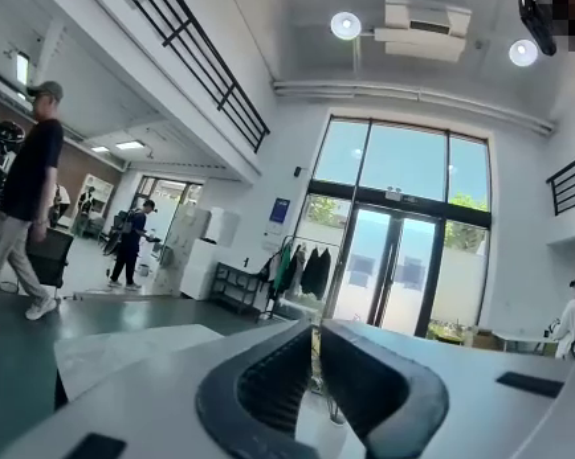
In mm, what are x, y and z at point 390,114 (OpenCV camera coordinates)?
(2098, -2463, 3495)

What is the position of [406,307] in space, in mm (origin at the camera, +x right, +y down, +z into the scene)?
(1921, 1327, 2827)

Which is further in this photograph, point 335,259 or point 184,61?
point 335,259

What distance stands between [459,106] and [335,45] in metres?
3.01

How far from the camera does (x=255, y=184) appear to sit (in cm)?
403.2

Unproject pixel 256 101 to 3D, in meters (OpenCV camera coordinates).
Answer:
(-0.718, -2.659, 3.767)

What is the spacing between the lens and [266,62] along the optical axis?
11.949ft

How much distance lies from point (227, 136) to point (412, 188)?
3371 mm

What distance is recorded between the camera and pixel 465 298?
8.073 feet

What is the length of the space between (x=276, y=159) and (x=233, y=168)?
1.00 metres

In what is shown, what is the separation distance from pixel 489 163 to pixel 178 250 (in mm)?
6472

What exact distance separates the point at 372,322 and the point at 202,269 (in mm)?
3026

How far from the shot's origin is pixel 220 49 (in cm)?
260.0

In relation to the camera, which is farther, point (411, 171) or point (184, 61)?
point (411, 171)

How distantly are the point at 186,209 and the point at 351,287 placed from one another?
3.54m

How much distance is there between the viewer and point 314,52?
3769mm

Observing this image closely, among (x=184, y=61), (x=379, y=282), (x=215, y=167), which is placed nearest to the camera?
(x=184, y=61)

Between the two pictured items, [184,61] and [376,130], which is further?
[376,130]

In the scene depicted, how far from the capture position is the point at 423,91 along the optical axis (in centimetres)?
280.5

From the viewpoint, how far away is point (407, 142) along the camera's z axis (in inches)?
136.76

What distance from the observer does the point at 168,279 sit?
12.162ft

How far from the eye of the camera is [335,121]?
417.0cm

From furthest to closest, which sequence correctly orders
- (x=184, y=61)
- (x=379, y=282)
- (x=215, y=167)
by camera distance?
(x=215, y=167) → (x=379, y=282) → (x=184, y=61)
